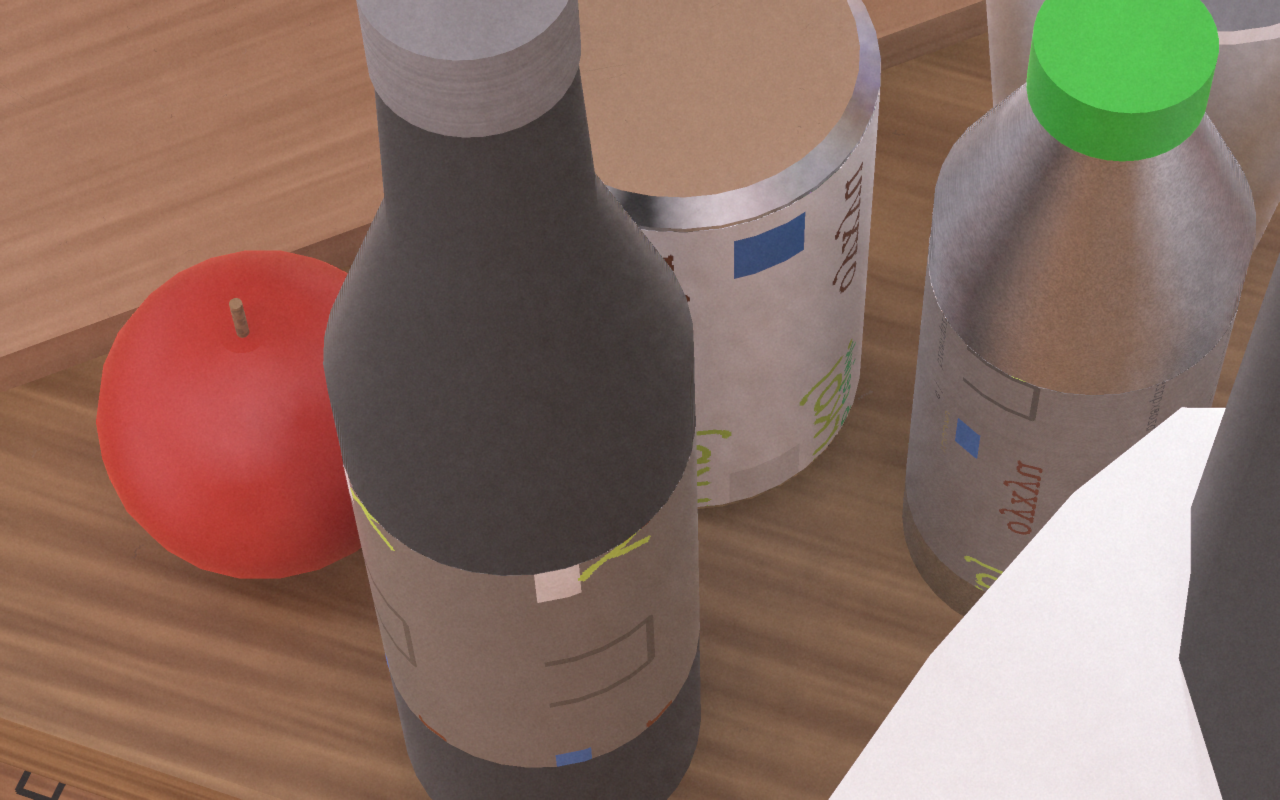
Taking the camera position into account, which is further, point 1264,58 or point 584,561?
point 1264,58

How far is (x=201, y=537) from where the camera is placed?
576 mm

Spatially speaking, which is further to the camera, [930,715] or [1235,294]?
[1235,294]

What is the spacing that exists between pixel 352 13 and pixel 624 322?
24.3 centimetres

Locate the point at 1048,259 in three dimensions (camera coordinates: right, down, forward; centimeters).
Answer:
(6.9, -2.4, 50.0)

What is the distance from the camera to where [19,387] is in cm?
63.9

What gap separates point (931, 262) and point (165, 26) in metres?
0.22

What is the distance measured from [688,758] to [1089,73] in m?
0.18

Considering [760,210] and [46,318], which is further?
[46,318]

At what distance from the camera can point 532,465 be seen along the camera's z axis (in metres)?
0.46

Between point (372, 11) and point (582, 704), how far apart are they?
0.17 meters

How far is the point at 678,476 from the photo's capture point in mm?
488

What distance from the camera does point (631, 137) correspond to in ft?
1.75

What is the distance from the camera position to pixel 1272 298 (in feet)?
0.76

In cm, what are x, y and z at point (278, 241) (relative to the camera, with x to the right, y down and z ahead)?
(-7.8, -3.4, 64.2)

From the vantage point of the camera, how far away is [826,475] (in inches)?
24.49

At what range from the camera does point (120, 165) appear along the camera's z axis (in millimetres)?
653

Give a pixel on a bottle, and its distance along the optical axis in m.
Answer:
(517, 422), 0.451 m
